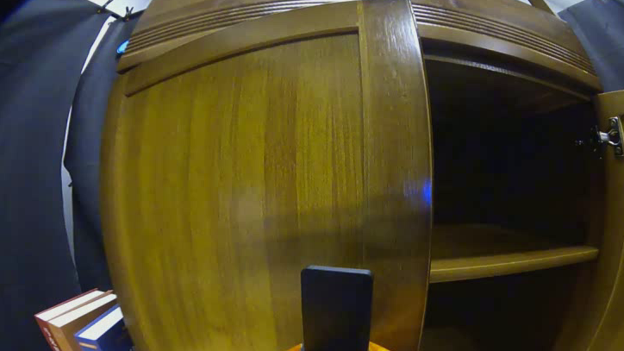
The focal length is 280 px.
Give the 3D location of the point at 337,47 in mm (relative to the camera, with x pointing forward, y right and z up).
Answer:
(157, 13, 92)

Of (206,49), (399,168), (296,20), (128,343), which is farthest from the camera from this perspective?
(128,343)

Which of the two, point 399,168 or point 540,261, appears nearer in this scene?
point 399,168

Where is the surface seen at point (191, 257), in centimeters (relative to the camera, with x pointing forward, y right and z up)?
(17.4, -8.7, -6.1)

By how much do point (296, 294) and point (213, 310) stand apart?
0.229ft

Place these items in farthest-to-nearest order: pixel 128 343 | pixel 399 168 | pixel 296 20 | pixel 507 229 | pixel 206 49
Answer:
pixel 507 229 → pixel 128 343 → pixel 206 49 → pixel 296 20 → pixel 399 168

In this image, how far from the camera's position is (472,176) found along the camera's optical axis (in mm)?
462

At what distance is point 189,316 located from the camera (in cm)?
17.4

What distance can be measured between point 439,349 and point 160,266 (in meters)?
0.512

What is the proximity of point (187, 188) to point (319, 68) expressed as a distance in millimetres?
124

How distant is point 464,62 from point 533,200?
27.3 cm

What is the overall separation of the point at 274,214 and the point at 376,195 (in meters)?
0.064

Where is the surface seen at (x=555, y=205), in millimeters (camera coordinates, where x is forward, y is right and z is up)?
(262, 324, -26)

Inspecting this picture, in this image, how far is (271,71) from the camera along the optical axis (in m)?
0.172

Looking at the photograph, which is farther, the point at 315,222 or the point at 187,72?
the point at 187,72

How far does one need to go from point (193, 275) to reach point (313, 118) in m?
0.145

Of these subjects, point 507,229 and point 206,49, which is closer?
point 206,49

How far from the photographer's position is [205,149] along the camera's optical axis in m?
0.176

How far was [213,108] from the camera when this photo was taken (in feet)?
0.578

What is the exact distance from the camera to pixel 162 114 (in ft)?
0.610

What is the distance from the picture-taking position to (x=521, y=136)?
34.4 cm

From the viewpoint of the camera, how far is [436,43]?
19.4cm

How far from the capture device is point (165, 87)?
187 millimetres
